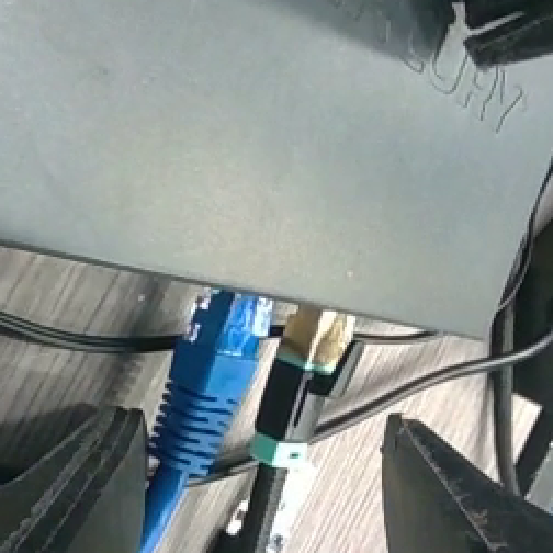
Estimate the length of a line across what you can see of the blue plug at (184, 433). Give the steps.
Actual span ≈ 1.2 cm
Edges: (153, 426), (221, 443)
Apparent span = sqrt((221 - 153)^2 + (443 - 426)^2) = 70 px
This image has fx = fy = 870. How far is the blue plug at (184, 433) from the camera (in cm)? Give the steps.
Distance = focal length * actual span / apparent span = 870 * 1.2 / 70 = 14.9 cm
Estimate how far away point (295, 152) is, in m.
0.128
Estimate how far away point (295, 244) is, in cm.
13.5
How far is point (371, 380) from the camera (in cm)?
22.9
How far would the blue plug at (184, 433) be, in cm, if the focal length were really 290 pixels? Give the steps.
Distance = focal length * actual span / apparent span = 290 * 1.2 / 70 = 5.0 cm
